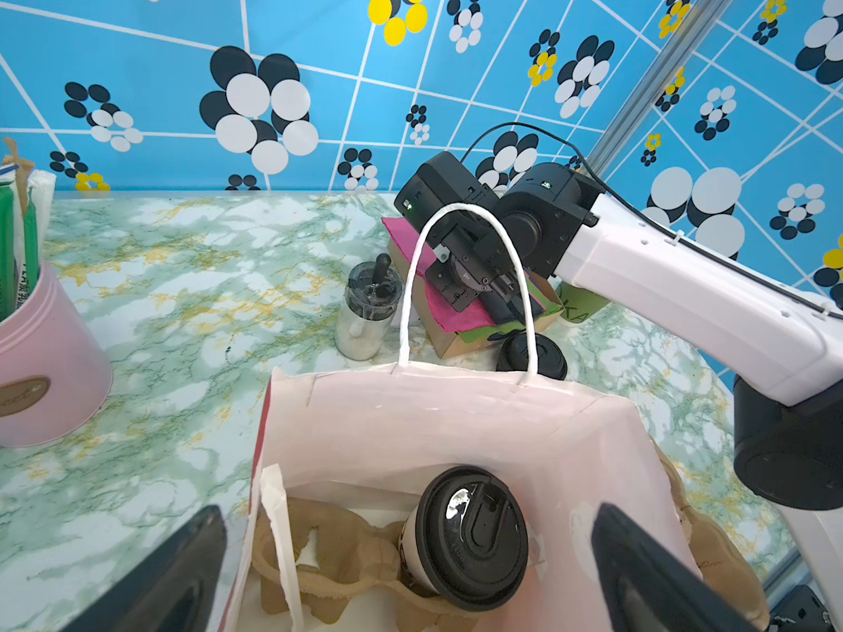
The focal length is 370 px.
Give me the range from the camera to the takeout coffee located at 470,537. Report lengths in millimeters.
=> 267 mm.
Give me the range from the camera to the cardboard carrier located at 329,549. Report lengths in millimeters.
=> 343 mm.
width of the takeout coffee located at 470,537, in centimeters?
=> 8.6 cm.
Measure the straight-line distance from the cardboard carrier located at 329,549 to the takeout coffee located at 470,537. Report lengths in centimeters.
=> 14.9 cm.
